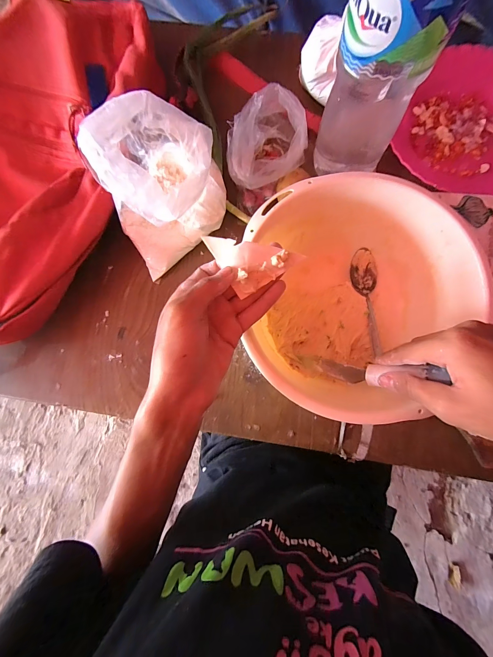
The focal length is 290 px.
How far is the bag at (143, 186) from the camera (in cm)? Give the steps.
Edge pixels: (111, 98), (194, 248)
Actual size ≈ 19.8 cm
Size in pixels = √((194 - 111)² + (248 - 98)²) = 171 px
Depth = focal length · actual size / size in pixels = 290 · 19.8 / 171 = 33.6 cm
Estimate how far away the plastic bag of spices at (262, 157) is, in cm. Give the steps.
Edge pixels: (267, 84), (267, 199)
Actual size ≈ 14.3 cm
Size in pixels = 199 - 84 = 115 px
Depth = focal length · actual size / size in pixels = 290 · 14.3 / 115 = 36.1 cm
